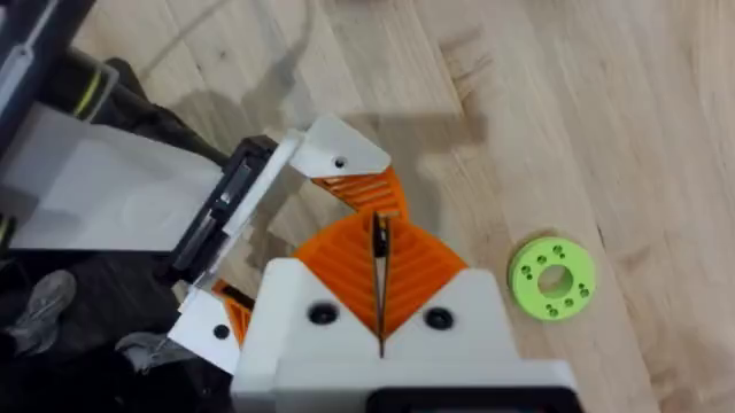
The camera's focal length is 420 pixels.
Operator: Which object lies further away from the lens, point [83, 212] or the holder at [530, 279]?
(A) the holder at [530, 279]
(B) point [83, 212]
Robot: (A)
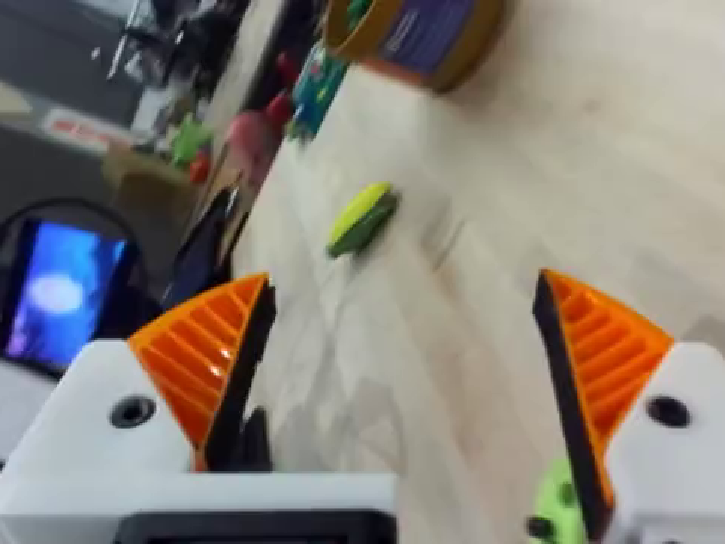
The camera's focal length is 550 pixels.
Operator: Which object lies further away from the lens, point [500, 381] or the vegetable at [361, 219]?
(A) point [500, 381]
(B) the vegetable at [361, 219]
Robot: (B)
